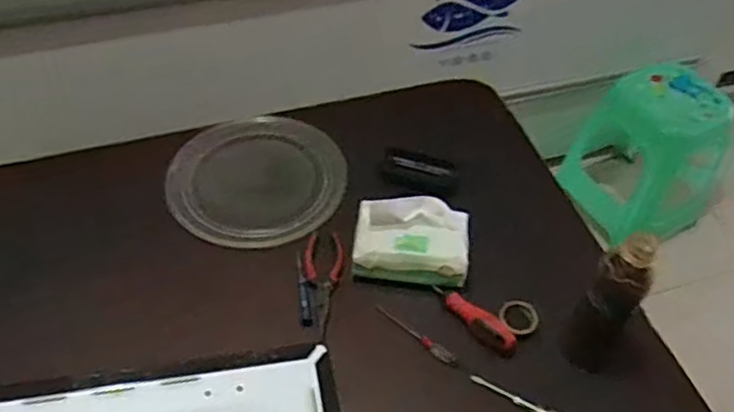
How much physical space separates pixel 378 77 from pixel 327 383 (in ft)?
4.164

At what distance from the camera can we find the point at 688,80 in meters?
1.633

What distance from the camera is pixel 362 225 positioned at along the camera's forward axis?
80.5cm

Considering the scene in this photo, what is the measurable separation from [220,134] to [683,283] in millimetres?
1362

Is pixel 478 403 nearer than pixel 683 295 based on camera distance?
Yes

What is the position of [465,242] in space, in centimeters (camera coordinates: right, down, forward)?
(12.2, 4.6, 79.4)

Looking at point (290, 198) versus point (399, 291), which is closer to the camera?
point (399, 291)

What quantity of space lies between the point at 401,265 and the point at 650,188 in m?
1.160

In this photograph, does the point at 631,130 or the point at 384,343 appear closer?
the point at 384,343

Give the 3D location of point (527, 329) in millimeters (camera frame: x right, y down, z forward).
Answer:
(200, 153, 785)

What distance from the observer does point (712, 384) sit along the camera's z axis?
1696mm

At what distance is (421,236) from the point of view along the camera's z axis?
79.6cm

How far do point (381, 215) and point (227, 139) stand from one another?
30.7cm

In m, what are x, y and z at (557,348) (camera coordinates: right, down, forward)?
(0.234, 0.175, 0.772)

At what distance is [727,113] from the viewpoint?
62.42 inches

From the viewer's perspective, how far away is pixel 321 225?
35.33 inches

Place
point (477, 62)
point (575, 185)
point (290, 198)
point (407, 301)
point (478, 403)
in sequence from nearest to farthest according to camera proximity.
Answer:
1. point (478, 403)
2. point (407, 301)
3. point (290, 198)
4. point (477, 62)
5. point (575, 185)

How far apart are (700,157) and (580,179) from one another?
0.316 metres

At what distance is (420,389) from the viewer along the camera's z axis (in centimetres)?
72.4

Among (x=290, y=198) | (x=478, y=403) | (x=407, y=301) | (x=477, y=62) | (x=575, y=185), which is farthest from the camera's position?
(x=575, y=185)

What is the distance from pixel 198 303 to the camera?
2.758 ft

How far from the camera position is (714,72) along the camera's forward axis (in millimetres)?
1967

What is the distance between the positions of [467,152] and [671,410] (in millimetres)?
482
